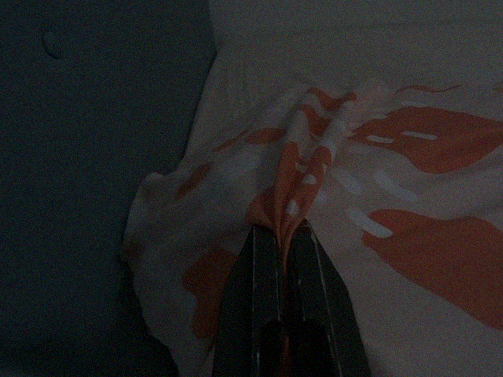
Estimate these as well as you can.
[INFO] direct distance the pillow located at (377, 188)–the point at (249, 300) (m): 0.08
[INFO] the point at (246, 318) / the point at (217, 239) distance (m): 0.06
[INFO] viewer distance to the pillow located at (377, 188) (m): 0.13
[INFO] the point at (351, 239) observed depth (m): 0.11
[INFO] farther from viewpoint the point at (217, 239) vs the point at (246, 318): point at (217, 239)
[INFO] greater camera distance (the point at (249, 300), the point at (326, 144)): point at (326, 144)
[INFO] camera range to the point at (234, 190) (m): 0.12
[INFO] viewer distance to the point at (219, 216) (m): 0.12
